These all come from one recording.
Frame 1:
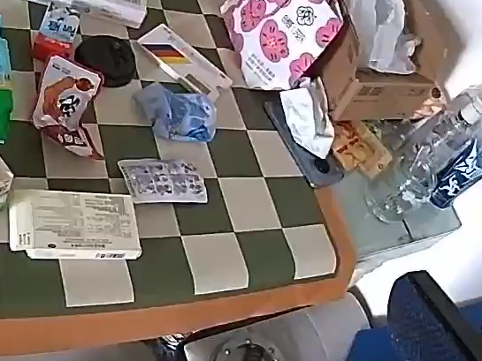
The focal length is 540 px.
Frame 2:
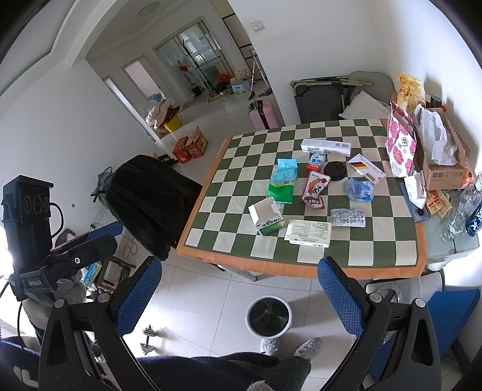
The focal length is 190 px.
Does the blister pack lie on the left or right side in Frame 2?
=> Right.
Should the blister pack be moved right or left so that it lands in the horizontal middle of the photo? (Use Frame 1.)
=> Right.
